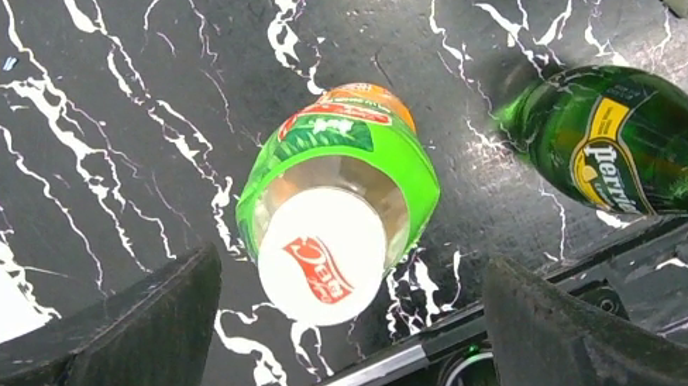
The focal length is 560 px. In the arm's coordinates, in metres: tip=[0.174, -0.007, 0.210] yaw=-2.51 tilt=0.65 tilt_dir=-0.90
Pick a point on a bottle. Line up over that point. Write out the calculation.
Bottle: at (613, 134)
Spot straight below the gripper: (347, 261)
Offset right in the picture: about 0.099 m
Offset up in the picture: about 0.025 m
Picture right, in the arm's axes = (cos(yaw), sin(yaw)) = (cos(-2.51), sin(-2.51)) = (-0.807, -0.590)
Picture up, in the arm's axes = (-sin(yaw), cos(yaw)) = (0.590, -0.807)
Move = offset right * picture right + offset up * picture up = 0.099 * (-0.807, -0.590) + 0.025 * (0.590, -0.807) = (-0.065, -0.079) m
Target = tip + move = (0.174, -0.007) + (-0.065, -0.079) = (0.109, -0.086) m
Length of the move = sqrt((-0.065)^2 + (-0.079)^2) = 0.102 m
Lined up already (within 0.02 m)? 0.102 >= 0.02, so no
